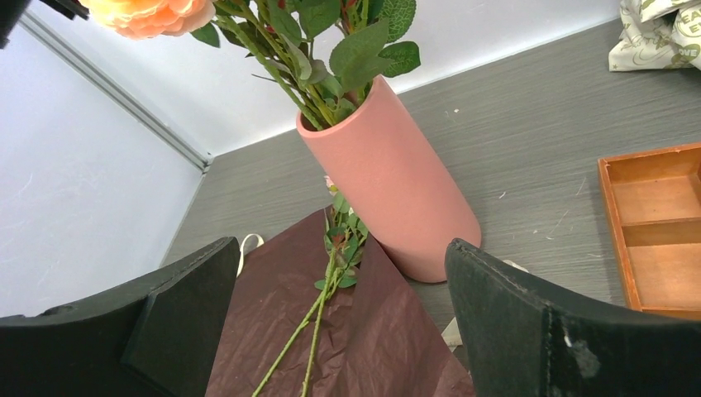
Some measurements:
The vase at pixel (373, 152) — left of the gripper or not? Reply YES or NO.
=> NO
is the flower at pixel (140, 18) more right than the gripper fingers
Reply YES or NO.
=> NO
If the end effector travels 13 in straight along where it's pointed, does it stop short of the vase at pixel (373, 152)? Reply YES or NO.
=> NO
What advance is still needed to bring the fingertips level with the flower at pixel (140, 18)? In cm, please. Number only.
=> 8.2
